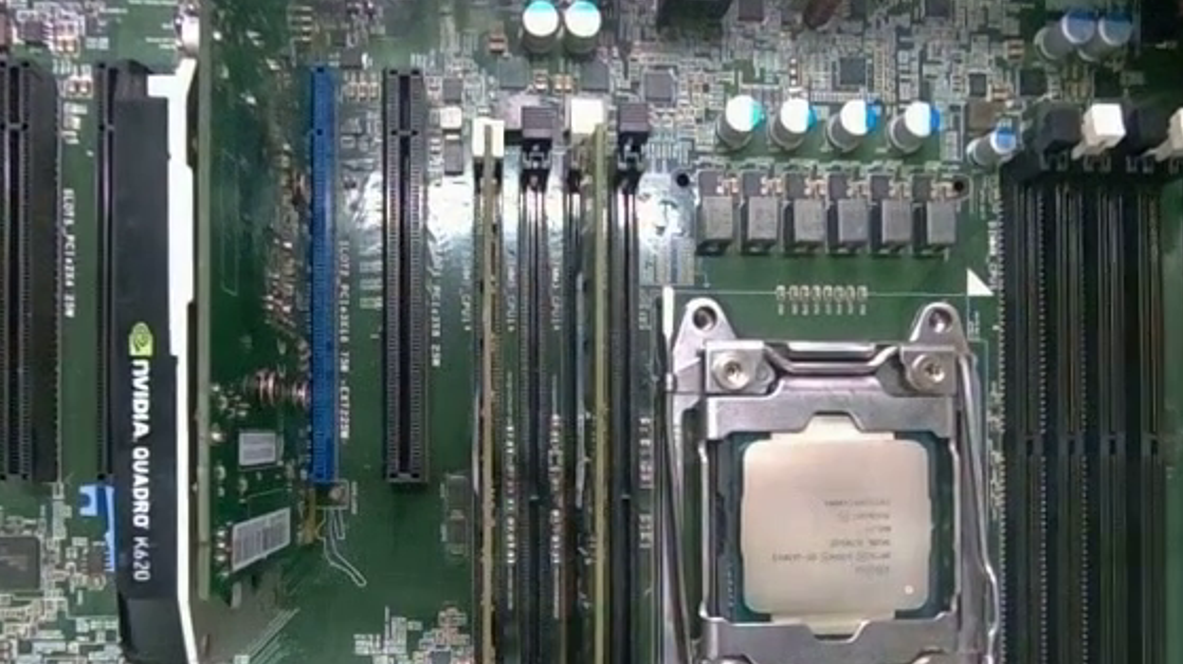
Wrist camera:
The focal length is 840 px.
What's the minimum gripper opening that fits around the silver processor at (x=832, y=531)? [mm]
45
How far off is the silver processor at (x=832, y=531) from the black expansion card at (x=151, y=349)? [mm]
142
